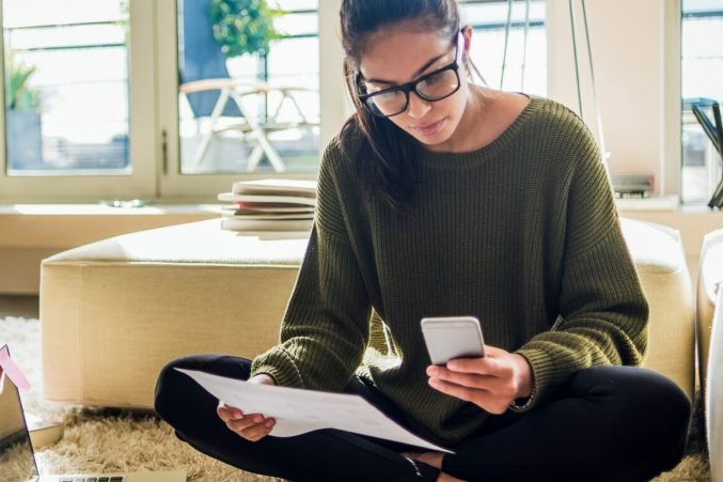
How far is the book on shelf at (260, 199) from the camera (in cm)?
245.1
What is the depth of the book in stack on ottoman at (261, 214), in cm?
244.6
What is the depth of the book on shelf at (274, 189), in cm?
246.5
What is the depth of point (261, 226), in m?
2.441
